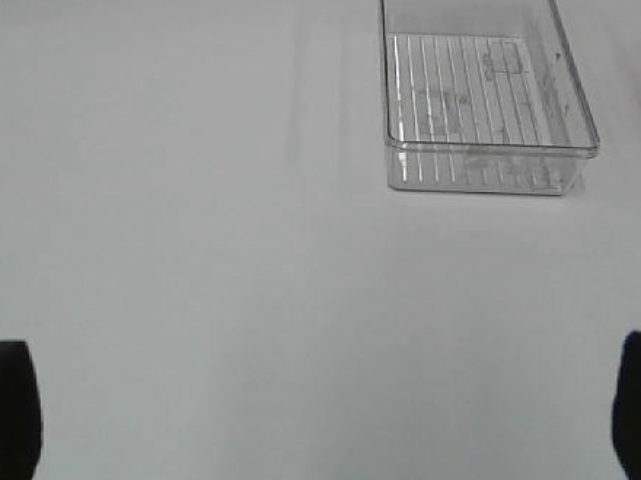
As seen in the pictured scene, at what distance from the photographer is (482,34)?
584mm

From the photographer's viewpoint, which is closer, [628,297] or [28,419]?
[28,419]

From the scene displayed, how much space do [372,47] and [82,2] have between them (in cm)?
24.4

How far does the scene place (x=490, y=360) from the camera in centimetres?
39.8

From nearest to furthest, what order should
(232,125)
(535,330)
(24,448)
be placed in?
(24,448), (535,330), (232,125)

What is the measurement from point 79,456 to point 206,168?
0.655 feet

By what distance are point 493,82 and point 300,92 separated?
0.149 metres

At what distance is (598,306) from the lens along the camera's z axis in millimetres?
422

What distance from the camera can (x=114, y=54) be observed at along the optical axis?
552mm

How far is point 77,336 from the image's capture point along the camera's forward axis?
40.0 centimetres

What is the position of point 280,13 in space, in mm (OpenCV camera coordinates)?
(-33, -189, 591)

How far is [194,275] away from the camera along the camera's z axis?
16.84 inches

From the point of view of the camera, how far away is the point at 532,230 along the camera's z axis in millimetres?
457

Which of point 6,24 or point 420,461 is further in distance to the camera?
point 6,24

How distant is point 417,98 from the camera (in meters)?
0.534

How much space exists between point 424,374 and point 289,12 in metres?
0.342

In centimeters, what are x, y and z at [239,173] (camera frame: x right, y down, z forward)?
(-5.4, -4.4, 47.9)

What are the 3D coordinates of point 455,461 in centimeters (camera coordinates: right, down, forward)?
(6.6, 10.9, 36.2)

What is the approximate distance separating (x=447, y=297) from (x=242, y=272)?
0.122m

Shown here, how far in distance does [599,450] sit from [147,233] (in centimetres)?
28.0

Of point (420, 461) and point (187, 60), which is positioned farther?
point (187, 60)

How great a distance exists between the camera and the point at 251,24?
0.582 m

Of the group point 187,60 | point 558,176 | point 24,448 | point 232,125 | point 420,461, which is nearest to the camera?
point 24,448
